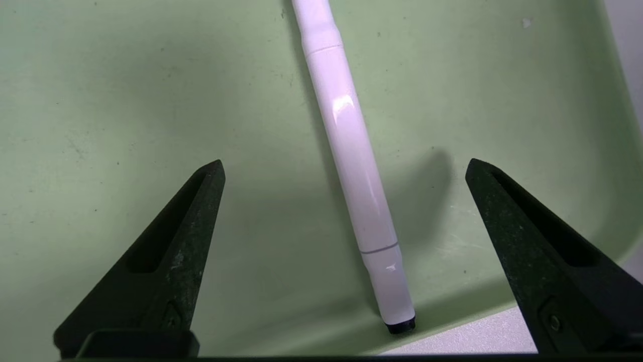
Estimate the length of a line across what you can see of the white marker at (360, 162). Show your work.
Real size ≈ 1.6 cm
Edges: (336, 169), (374, 159)
Size in the image = sqrt((374 - 336)^2 + (169 - 159)^2) = 39 px
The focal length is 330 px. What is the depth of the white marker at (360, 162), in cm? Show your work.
Distance = focal length * real size / size in the image = 330 * 1.6 / 39 = 13.5 cm
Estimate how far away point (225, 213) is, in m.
0.15
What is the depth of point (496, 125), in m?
0.14
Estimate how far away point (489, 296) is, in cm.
14.0
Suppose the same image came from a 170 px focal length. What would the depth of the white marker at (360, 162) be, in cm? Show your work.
Distance = focal length * real size / size in the image = 170 * 1.6 / 39 = 7.0 cm
